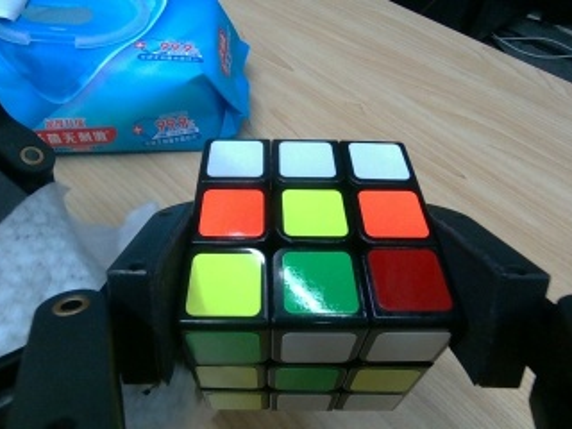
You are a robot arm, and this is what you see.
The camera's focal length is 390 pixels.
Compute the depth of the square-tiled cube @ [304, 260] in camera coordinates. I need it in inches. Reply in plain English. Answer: The square-tiled cube @ [304, 260] sits 2.9 in from the camera.
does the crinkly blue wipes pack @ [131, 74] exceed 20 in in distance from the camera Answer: no
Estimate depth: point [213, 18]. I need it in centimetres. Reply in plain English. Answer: The distance between the lens and point [213, 18] is 27.9 cm.
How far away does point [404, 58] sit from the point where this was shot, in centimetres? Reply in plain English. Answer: Looking through the camera, point [404, 58] is about 38.2 cm away.
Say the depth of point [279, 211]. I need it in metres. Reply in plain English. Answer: The camera sees point [279, 211] at a depth of 0.080 m.
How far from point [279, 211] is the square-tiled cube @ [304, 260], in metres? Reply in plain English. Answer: From the square-tiled cube @ [304, 260] to point [279, 211] it is 0.012 m.
